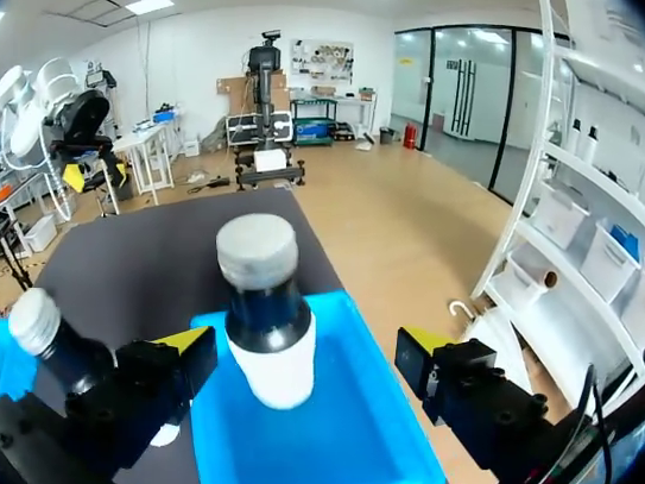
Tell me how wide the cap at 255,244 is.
3.8 cm
